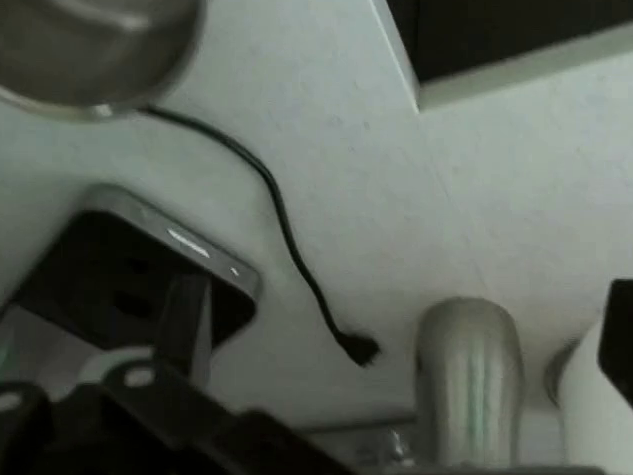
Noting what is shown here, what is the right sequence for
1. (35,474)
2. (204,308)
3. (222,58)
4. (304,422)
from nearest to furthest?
(35,474) → (204,308) → (222,58) → (304,422)

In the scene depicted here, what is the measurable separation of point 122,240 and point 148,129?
0.078 m

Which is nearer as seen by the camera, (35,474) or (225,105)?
(35,474)

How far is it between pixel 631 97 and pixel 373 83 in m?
0.121

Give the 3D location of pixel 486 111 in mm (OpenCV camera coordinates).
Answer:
(84, -63, 371)

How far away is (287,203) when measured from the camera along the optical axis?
0.432 meters

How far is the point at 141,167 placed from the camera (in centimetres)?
43.0

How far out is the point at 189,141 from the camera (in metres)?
0.410

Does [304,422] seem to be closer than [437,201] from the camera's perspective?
No

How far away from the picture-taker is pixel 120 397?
10.8 centimetres

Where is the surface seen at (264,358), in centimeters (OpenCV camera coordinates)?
(-4.0, 9.1, 55.2)

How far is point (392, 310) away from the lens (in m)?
0.489

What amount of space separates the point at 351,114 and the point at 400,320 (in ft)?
0.554

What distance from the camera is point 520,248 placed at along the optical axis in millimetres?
434

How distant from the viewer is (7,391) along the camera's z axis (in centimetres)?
10.4

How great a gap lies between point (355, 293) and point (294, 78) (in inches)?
6.53

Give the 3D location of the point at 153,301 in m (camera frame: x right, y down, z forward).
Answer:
(-0.108, 0.042, 0.478)

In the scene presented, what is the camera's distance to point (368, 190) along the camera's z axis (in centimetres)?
41.7

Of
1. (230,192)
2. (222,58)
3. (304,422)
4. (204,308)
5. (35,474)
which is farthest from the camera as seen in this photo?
(304,422)

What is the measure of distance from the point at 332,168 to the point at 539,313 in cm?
16.8

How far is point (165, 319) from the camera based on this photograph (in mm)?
136

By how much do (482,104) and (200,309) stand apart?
0.863ft
